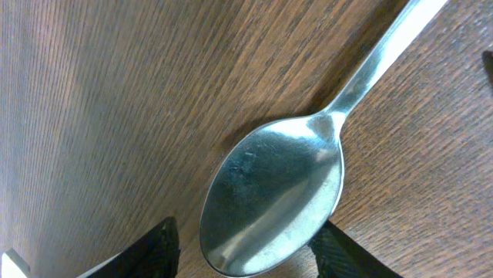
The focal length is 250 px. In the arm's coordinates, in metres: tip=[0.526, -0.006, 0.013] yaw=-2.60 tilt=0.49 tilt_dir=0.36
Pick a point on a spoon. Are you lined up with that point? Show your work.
Spoon: pixel (274, 196)
Going straight down, the gripper lands at: (243, 230)
Offset right in the image ≈ 0.010 m
Offset up in the image ≈ 0.017 m
Image right, in the arm's axes = (cos(yaw), sin(yaw)) = (cos(-2.60), sin(-2.60)) = (-0.857, -0.516)
Image up, in the arm's axes = (-sin(yaw), cos(yaw)) = (0.516, -0.857)
Move = offset right × image right + offset up × image up = 0.010 × (-0.857, -0.516) + 0.017 × (0.516, -0.857) = (0.000, -0.020) m
Goal = tip + move = (0.526, -0.006) + (0.000, -0.020) = (0.526, -0.026) m
Length of the move = √(0.000² + (-0.020)²) = 0.02000 m
Lined up (within 0.02 m)? 0.02000 ≥ 0.02, so no
